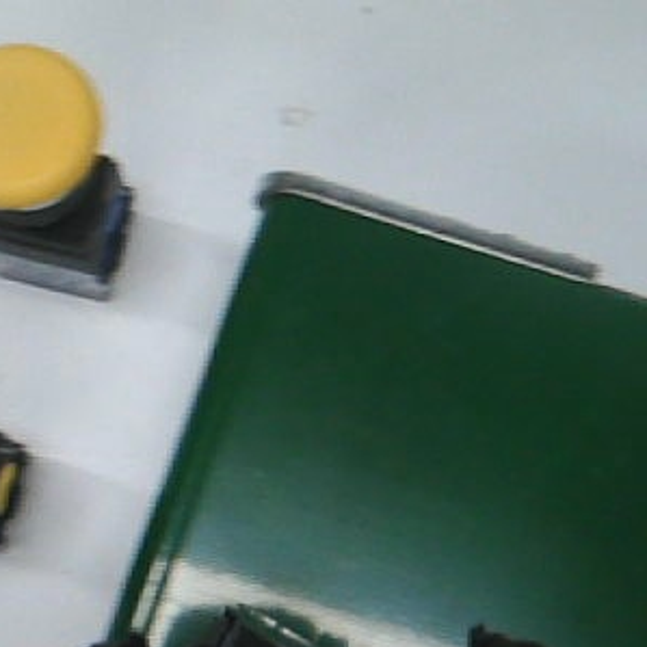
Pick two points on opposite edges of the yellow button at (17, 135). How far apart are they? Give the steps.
Real size ~ 3.7 cm
Edge pixels: (17, 46), (17, 208)
Apparent size = 208 - 46 = 162 px
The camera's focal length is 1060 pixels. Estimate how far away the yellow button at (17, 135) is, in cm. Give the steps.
Depth = focal length * real size / apparent size = 1060 * 3.7 / 162 = 24.2 cm
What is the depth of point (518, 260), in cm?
24.4
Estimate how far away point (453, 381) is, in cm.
23.9
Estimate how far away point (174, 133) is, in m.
0.32
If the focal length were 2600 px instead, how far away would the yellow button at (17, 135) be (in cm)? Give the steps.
Depth = focal length * real size / apparent size = 2600 * 3.7 / 162 = 59.4 cm
